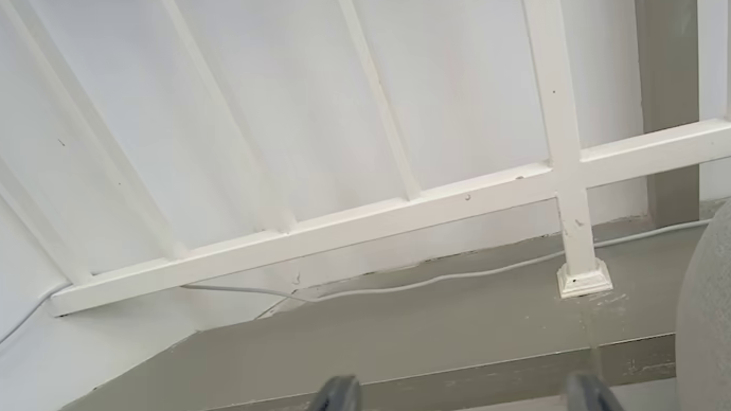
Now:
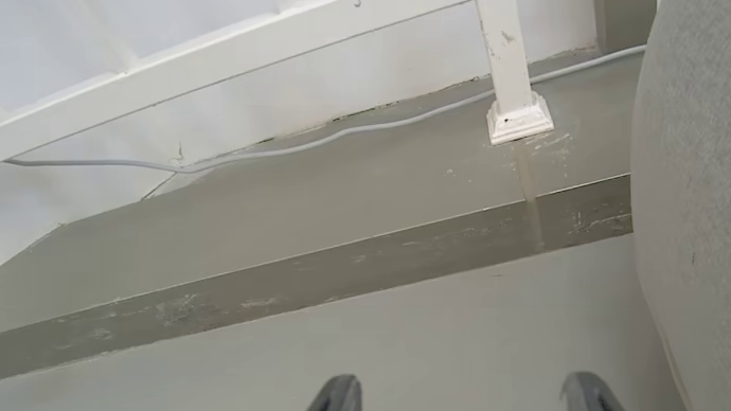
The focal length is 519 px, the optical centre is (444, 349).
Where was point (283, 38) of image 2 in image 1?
[408, 217]
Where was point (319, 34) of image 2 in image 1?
[436, 216]
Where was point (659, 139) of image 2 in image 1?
[694, 337]
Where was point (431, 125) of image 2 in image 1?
[510, 276]
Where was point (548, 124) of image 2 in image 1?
[608, 285]
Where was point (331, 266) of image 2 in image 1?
[427, 387]
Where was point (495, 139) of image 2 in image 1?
[564, 294]
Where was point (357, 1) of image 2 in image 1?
[467, 195]
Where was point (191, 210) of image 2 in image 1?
[309, 330]
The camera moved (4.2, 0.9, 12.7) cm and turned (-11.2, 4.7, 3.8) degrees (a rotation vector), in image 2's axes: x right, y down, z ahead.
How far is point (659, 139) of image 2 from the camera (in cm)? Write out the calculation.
Match in image 1: (694, 337)
Lens distortion: small
Corrected for the turn = (694, 337) rotated by (11.2, -4.7, -3.8) degrees = (645, 221)
Parallax in y = 221 - 139 = 82 px
Pixels from centre = 221 - 349 = -128 px
Depth = (focal length * move down - pixels from centre * move ahead) / parallax = (519 * 0.9 - (-128) * 12.7) / 82 = (467.1 - (-1625.6)) / 82 = 2092.7 / 82 = 25.5 cm
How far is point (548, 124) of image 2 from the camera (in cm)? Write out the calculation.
Match in image 1: (608, 285)
Lens distortion: small
Corrected for the turn = (608, 285) rotated by (11.2, -4.7, -3.8) degrees = (560, 171)
Parallax in y = 171 - 124 = 47 px
Pixels from centre = 171 - 349 = -178 px
Depth = (focal length * move down - pixels from centre * move ahead) / parallax = (519 * 0.9 - (-178) * 12.7) / 47 = (467.1 - (-2260.6)) / 47 = 2727.7 / 47 = 58.0 cm
